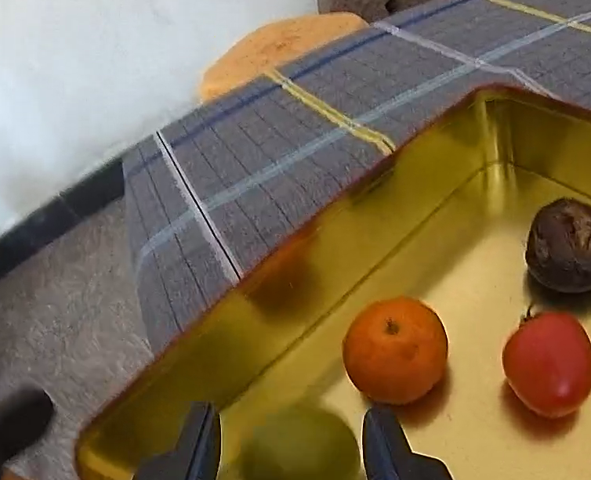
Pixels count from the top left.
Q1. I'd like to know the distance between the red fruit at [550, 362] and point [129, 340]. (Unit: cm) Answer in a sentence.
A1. The direct distance between the red fruit at [550, 362] and point [129, 340] works out to 115.0 cm.

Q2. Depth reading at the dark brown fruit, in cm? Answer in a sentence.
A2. The depth of the dark brown fruit is 15.4 cm.

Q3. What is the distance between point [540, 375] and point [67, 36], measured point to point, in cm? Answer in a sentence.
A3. A straight line from point [540, 375] to point [67, 36] would be 154.5 cm long.

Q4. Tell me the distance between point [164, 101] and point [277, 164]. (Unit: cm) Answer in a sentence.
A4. The real-world distance between point [164, 101] and point [277, 164] is approximately 136.4 cm.

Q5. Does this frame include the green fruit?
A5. yep

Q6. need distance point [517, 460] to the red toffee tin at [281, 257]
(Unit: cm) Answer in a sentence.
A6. There isn't a red toffee tin in this view.

